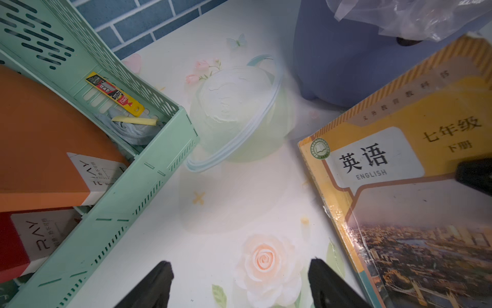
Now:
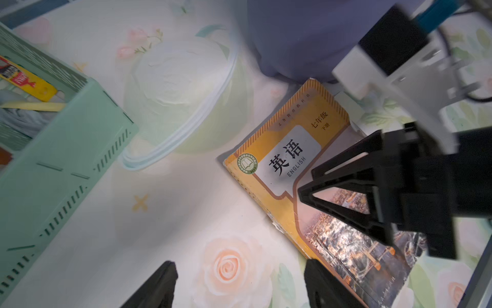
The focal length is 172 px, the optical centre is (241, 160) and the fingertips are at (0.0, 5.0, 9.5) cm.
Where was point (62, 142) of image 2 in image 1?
[159, 149]
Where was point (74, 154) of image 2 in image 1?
[162, 157]
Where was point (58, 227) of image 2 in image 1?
[141, 209]
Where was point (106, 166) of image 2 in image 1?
[176, 167]
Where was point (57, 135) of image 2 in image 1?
[157, 144]
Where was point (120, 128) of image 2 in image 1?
[189, 140]
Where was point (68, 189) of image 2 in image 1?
[153, 182]
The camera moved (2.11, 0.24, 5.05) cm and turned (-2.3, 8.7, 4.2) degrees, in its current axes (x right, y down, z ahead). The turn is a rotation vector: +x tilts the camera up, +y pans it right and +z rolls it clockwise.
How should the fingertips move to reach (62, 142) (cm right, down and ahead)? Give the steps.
In image 1: (159, 149)
Lens distortion: small
With the camera's turn undone = (159, 149) rotated by (2.3, -8.7, -4.2) degrees = (123, 148)
Shift in x = 123 - 62 = 61 px
Pixels from centre = 123 - 241 = -118 px
Depth = (focal length * move right - pixels from centre * move ahead) / shift = (172 * 2.11 - (-118) * 5.05) / 61 = (362.92 - (-595.9)) / 61 = 958.82 / 61 = 15.7 cm
Right of the camera = (x - centre x) * depth / focal length = (62 - 241) * 15.7 / 172 = -16.3 cm
Down from the camera = (y - centre y) * depth / focal length = (142 - 160) * 15.7 / 172 = -1.6 cm
Offset = (right, down, depth) - fingertips = (-16.3, -1.6, 15.7) - (0.0, 5.0, 9.5) = (-16.3, -6.6, 6.2) cm
Between the fingers? no
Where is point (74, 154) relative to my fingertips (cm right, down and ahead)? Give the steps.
In image 1: (162, 157)
Lens distortion: small
With the camera's turn undone = (162, 157) rotated by (2.3, -8.7, -4.2) degrees = (127, 157)
Shift in x = 127 - 74 = 53 px
Pixels from centre = 127 - 241 = -114 px
Depth = (focal length * move right - pixels from centre * move ahead) / shift = (172 * 2.11 - (-114) * 5.05) / 53 = (362.92 - (-575.7)) / 53 = 938.62 / 53 = 17.7 cm
Right of the camera = (x - centre x) * depth / focal length = (74 - 241) * 17.7 / 172 = -17.2 cm
Down from the camera = (y - centre y) * depth / focal length = (154 - 160) * 17.7 / 172 = -0.6 cm
Offset = (right, down, depth) - fingertips = (-17.2, -0.6, 17.7) - (0.0, 5.0, 9.5) = (-17.2, -5.6, 8.2) cm
Between the fingers? no
